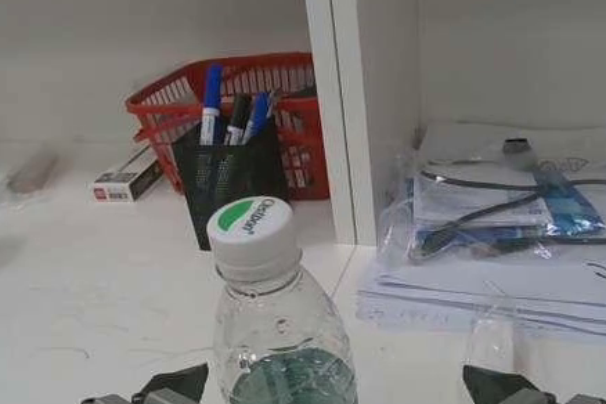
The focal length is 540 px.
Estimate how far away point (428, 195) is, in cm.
46.5
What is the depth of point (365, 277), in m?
0.448
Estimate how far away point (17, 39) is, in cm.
79.0
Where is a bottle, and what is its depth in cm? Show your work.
Position in the image: (282, 329)
Opposite edges: (216, 313), (335, 307)
Size in the image = √((335 − 216)² + (313 − 307)²) = 119 px
Real size ≈ 4.8 cm
Distance = focal length × real size ÷ size in the image = 540 × 4.8 ÷ 119 = 21.8 cm
